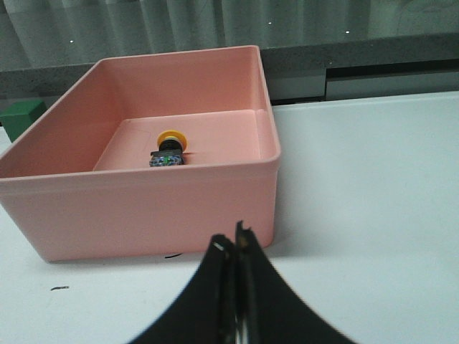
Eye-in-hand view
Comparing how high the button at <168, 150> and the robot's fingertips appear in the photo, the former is higher.
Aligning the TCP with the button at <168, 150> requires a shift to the left.
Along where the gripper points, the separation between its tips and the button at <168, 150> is 30 centimetres.
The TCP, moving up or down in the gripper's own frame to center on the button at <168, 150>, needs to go 6 centimetres down.
